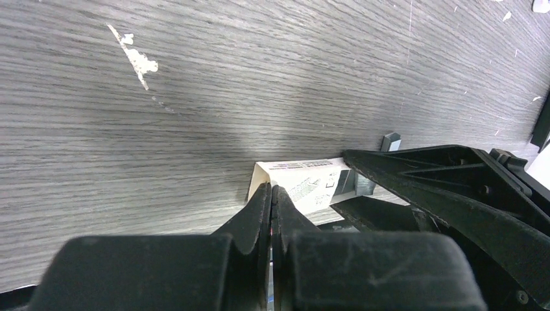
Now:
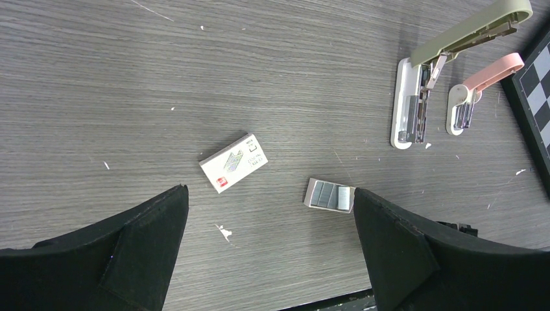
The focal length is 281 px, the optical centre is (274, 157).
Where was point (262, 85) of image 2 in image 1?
out of view
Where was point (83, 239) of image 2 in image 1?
on the gripper
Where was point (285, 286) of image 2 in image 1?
hidden
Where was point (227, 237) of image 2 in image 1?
[143, 74]
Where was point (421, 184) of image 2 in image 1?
[470, 79]
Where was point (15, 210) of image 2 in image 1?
out of view
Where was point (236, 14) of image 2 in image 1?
out of view
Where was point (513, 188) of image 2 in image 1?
[520, 117]
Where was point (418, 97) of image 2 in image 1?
out of view
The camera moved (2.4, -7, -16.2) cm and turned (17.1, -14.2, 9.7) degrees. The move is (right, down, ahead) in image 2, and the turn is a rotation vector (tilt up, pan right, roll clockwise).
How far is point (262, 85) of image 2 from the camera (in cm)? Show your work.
In image 1: out of view, so can't triangulate
Estimated depth ≈ 26.4 cm
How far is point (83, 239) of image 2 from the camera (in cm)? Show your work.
In image 1: it moves with the camera, so can't triangulate
Estimated depth ≈ 7.4 cm
